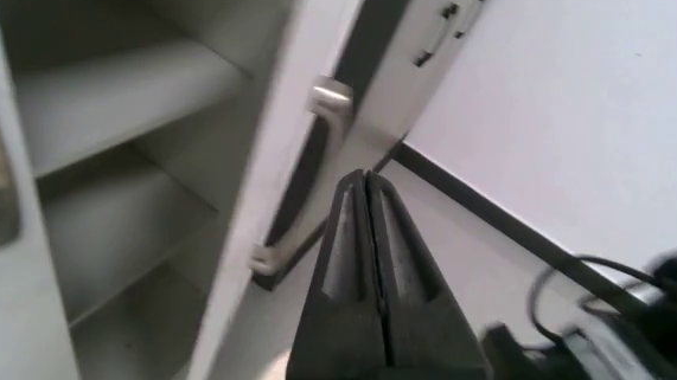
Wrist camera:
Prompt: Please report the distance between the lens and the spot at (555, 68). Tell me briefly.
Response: Measured from the camera, the spot at (555, 68) is 103.4 centimeters away.

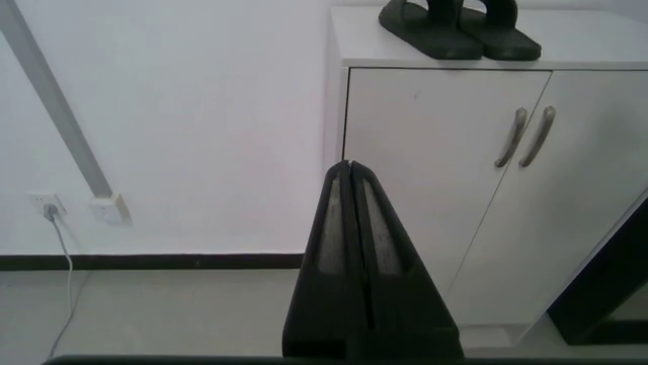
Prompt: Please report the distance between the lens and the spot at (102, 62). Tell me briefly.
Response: Measured from the camera, the spot at (102, 62) is 52.2 centimeters away.

